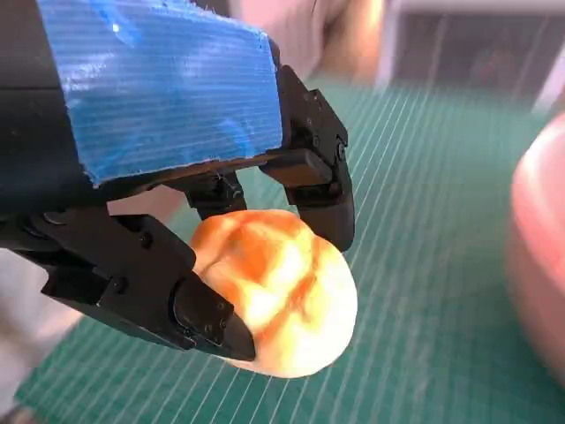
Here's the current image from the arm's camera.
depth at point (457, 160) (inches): 13.0
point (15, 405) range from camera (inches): 7.8
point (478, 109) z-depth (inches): 15.4
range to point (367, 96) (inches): 17.0
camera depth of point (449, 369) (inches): 7.7
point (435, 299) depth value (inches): 9.0
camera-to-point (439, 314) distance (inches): 8.7
